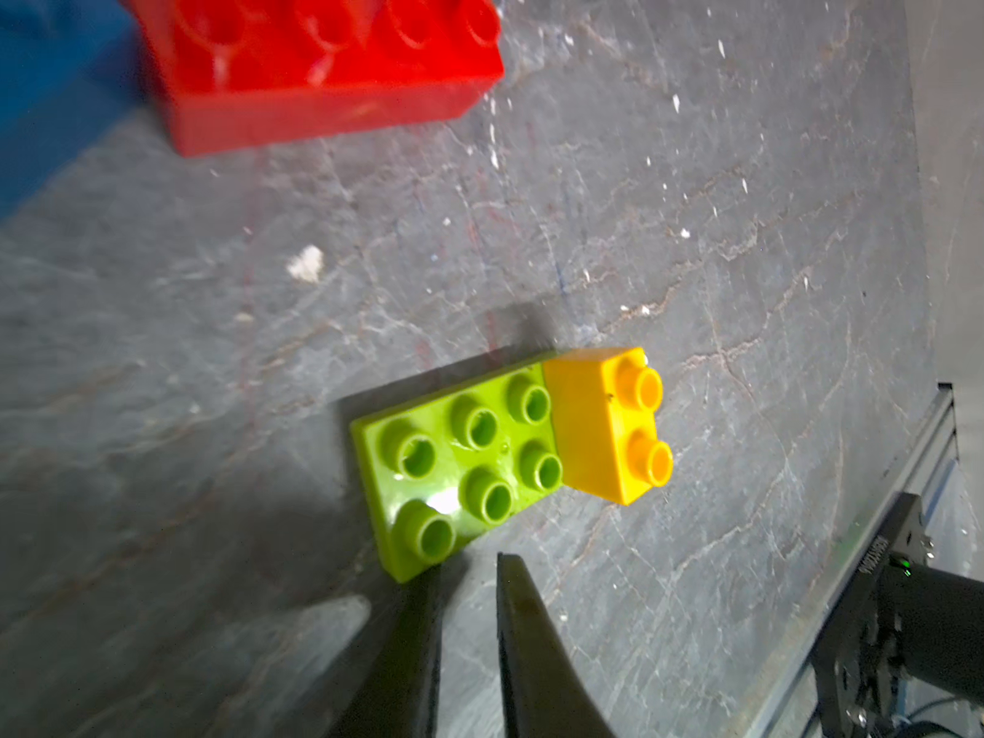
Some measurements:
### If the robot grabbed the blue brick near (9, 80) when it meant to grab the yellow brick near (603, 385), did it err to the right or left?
left

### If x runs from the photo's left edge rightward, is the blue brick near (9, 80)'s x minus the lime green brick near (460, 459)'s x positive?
no

